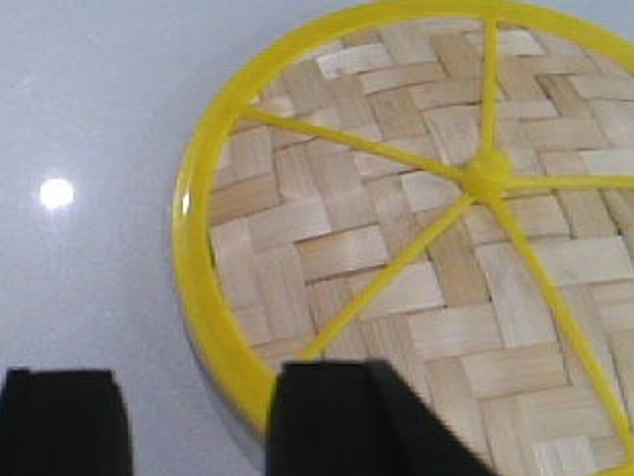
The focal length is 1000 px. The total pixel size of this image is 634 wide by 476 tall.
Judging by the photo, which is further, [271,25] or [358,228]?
[271,25]

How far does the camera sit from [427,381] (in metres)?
0.337

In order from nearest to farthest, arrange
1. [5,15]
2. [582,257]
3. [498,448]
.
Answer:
[498,448], [582,257], [5,15]

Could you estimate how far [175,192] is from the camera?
37.4cm

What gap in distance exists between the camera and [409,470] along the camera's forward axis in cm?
9.1

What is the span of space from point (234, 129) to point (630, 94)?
0.153 metres

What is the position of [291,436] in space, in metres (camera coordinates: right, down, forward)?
(-0.003, 0.020, 0.102)

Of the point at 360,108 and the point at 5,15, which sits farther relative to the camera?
the point at 5,15

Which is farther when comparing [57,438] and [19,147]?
[19,147]

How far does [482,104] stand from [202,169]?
0.354 ft

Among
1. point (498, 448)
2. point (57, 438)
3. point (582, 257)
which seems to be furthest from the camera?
point (582, 257)

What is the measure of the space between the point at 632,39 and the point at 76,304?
0.867 feet

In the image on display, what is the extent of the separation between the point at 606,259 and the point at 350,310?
88 millimetres

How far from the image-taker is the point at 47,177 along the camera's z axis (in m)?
0.393

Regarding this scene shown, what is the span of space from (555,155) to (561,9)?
0.368 feet

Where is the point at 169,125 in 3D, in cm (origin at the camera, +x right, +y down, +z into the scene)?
(-6.1, -4.7, 41.1)

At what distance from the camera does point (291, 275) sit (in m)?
0.353

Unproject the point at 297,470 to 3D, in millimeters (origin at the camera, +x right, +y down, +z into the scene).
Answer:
(-2, 22, 97)

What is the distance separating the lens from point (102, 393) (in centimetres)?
10.2

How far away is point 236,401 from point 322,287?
48 millimetres

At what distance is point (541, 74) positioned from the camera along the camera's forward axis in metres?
0.403

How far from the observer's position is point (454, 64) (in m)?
0.400

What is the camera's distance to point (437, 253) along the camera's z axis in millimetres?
351
